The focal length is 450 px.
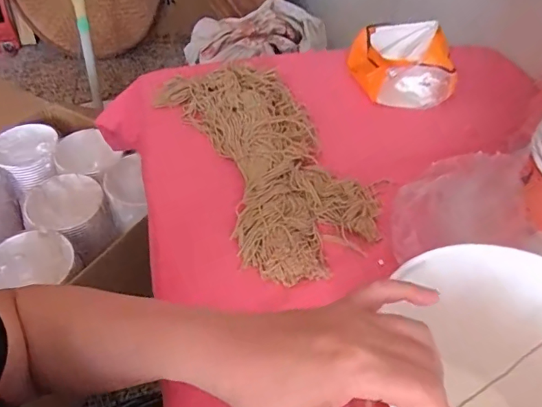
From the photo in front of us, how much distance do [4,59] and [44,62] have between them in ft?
1.016

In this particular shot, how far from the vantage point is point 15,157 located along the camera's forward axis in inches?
38.66

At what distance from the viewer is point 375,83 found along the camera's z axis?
684 millimetres

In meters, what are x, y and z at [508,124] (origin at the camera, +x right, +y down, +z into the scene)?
(0.308, -0.104, 0.665)

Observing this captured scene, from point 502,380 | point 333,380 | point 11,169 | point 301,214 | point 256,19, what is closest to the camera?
point 333,380

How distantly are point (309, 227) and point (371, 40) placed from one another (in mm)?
373

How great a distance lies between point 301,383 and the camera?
0.223m

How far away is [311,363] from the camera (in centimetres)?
22.4

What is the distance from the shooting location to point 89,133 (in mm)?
1049

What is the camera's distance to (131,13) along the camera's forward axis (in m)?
2.295

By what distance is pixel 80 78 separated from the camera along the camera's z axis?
2.091m

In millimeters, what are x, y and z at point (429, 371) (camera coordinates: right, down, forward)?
(76, 83, 235)

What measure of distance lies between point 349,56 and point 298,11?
58.7 centimetres

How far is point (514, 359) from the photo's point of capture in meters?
0.347

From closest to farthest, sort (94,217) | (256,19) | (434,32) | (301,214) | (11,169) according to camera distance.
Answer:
(301,214) < (434,32) < (94,217) < (11,169) < (256,19)

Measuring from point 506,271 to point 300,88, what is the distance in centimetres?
46.1

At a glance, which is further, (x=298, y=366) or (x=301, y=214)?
(x=301, y=214)

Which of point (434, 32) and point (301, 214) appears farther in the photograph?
point (434, 32)

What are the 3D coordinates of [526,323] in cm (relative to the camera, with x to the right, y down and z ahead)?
(17.1, 8.3, 33.8)

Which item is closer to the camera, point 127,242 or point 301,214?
point 301,214

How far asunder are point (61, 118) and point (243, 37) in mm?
547

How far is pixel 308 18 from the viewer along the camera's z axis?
4.109 feet

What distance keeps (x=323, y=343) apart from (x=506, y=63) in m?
0.583
